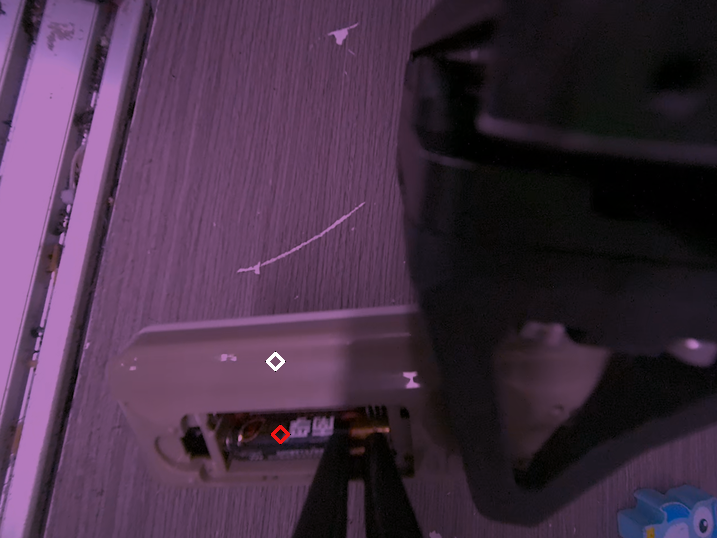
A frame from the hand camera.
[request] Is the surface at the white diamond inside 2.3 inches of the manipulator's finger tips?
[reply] Yes
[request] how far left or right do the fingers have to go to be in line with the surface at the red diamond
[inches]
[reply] 0.7 inches to the left
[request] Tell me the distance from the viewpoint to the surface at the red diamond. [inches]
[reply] Approx. 3.9 inches
